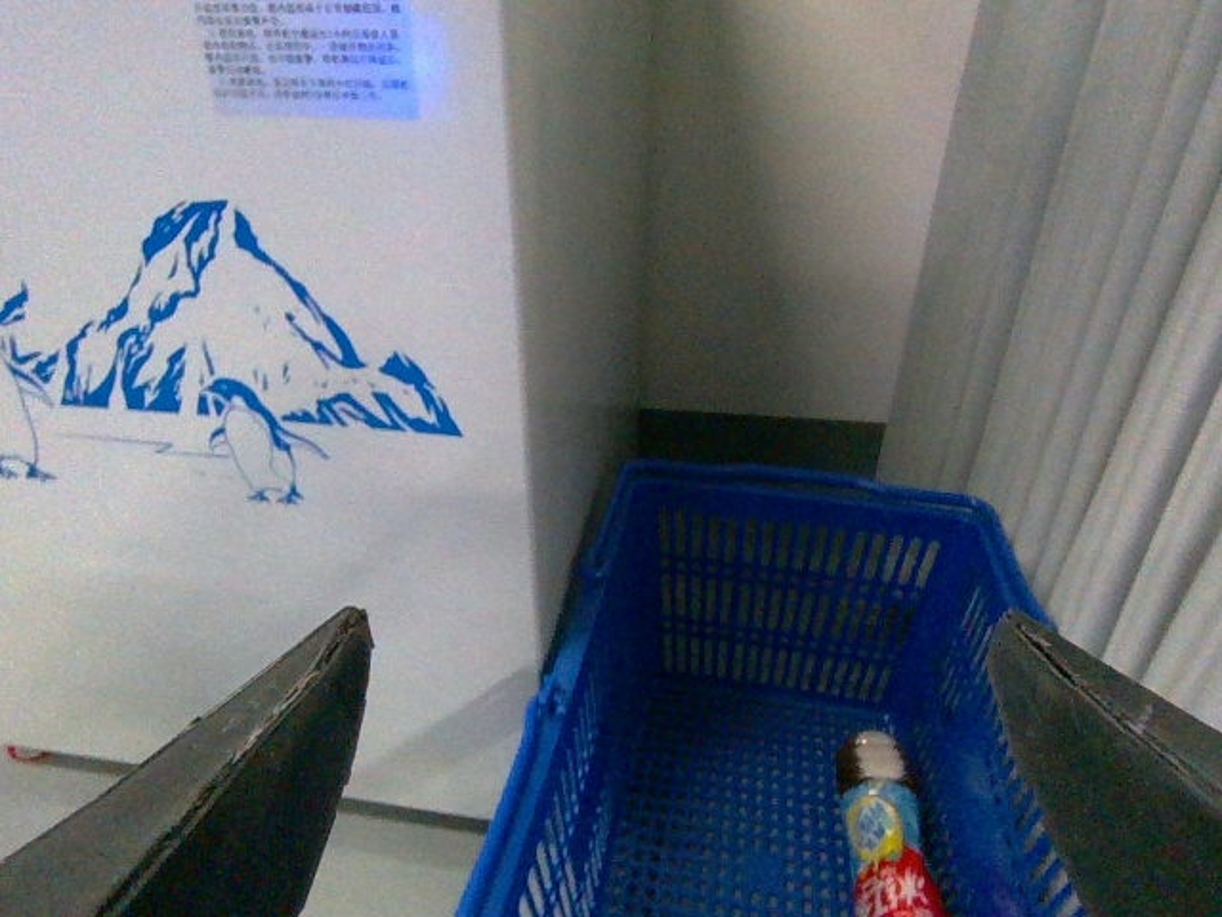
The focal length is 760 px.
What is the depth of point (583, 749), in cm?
50.4
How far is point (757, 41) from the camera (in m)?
0.72
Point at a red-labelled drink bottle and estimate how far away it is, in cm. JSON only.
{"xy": [883, 845], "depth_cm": 56.7}
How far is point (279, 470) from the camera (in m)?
0.41
